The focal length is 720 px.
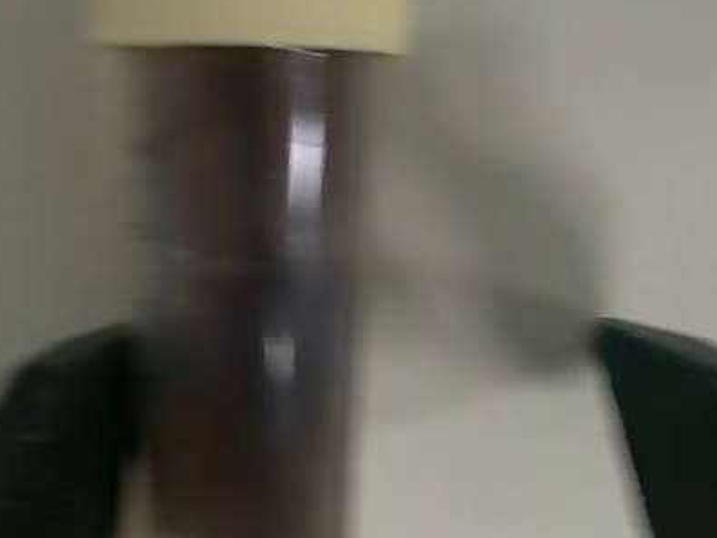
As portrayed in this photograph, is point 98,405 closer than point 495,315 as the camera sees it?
Yes

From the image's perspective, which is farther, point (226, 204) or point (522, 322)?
point (522, 322)

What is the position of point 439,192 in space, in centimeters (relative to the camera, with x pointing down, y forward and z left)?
(-1.1, 10.3, -1.1)

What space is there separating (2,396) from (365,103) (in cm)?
5.0

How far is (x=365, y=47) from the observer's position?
0.074 m

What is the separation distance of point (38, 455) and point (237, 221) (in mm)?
30

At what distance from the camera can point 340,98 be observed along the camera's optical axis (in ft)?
0.248

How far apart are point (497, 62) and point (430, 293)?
3.4cm

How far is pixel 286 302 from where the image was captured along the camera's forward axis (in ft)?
0.253

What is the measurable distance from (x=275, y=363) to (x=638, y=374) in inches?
1.79

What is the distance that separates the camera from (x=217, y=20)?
0.070 metres

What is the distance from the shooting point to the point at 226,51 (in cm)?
7.0

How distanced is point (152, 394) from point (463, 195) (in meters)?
0.051

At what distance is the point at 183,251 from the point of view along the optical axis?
0.247ft

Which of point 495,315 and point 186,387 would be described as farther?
point 495,315

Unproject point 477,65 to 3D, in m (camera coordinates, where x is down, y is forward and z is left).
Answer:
(-0.027, 0.098, -0.016)

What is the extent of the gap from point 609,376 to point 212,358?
0.054 meters

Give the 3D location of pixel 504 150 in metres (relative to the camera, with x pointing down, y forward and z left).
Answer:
(-0.017, 0.102, -0.020)

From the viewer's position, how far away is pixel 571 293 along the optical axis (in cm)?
10.8

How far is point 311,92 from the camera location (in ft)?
0.240

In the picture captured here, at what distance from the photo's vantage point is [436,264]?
0.105 metres
